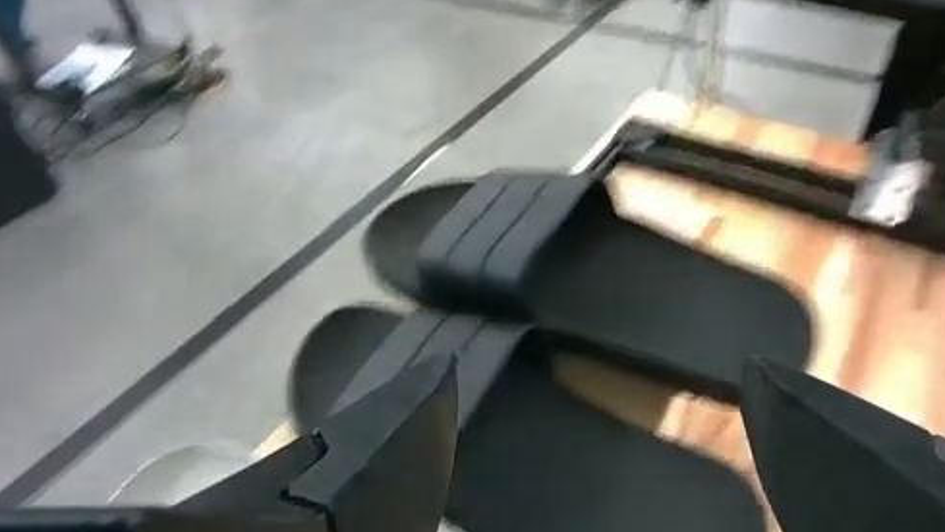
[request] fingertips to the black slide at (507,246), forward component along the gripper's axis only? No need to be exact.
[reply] 23 cm.
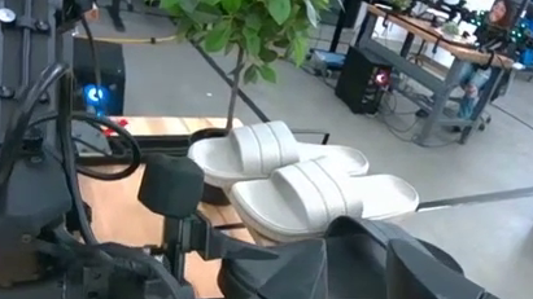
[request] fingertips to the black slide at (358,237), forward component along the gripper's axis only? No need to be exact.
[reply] 30 cm.
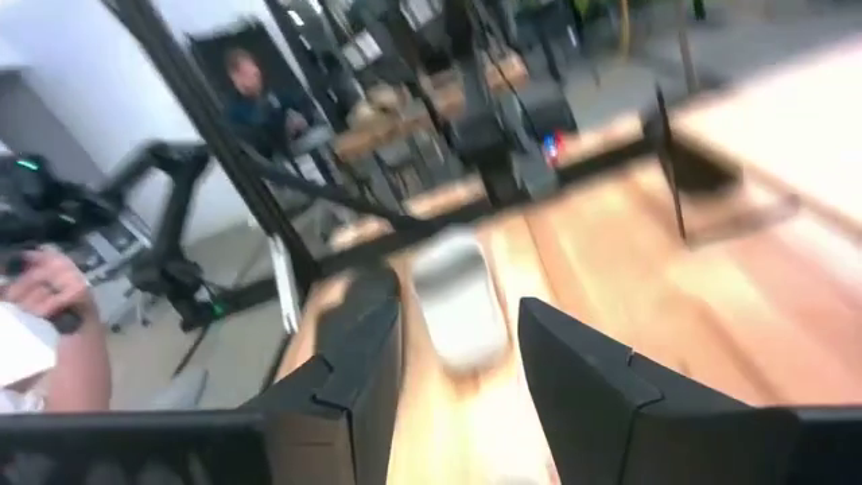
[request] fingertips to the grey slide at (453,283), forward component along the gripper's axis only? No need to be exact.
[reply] 40 cm.
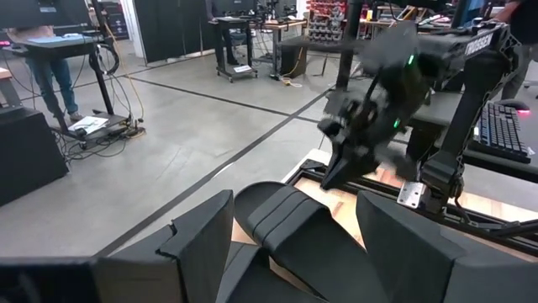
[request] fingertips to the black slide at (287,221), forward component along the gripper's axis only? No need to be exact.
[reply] 23 cm.
